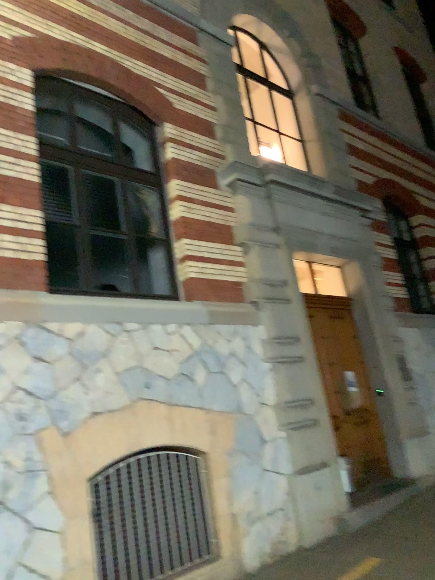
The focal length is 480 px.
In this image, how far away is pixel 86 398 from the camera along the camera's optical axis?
412 cm

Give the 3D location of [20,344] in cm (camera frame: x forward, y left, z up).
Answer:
(388, 157, -49)

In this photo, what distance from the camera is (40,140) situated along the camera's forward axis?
466 cm

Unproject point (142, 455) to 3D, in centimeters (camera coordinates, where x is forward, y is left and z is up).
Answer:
(441, 67, -156)

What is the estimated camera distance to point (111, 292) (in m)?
4.76

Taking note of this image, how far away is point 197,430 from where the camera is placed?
480 cm

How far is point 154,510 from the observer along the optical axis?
431 centimetres

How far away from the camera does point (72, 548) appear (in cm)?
364

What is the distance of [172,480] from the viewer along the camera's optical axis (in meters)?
4.53

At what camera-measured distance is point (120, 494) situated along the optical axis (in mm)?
4180

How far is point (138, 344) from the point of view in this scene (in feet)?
15.3

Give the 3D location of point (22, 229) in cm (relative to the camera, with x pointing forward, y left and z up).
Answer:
(432, 173, 49)

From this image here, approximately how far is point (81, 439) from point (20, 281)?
56.6 inches

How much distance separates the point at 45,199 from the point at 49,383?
1.72 meters
